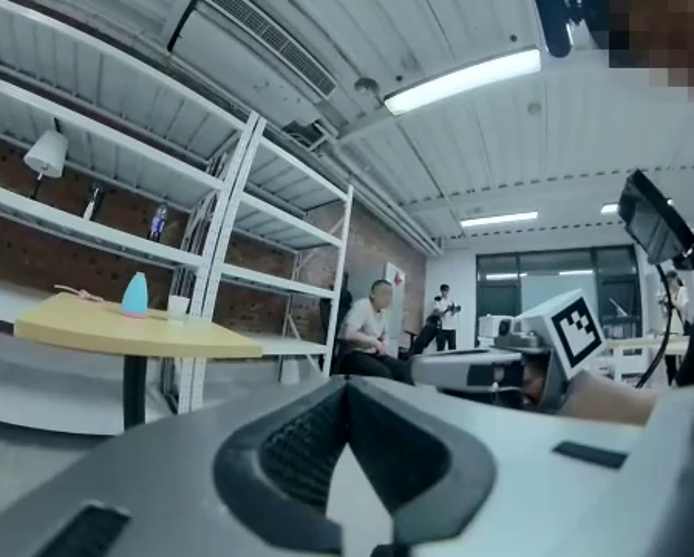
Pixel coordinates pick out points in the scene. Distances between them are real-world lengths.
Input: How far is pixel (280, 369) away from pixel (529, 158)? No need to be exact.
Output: Measured point to point, pixel (280, 369) and pixel (529, 158) are 3.6 meters apart.
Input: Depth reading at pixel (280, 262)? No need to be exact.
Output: In this image, the depth of pixel (280, 262) is roughly 2.1 meters.
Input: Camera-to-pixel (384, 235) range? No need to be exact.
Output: In this image, the depth of pixel (384, 235) is roughly 3.7 meters.
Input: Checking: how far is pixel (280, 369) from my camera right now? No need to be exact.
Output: The camera is separated from pixel (280, 369) by 2.0 meters.
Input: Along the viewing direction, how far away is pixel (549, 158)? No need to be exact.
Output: Pixel (549, 158) lies at roughly 2.0 meters from the camera.
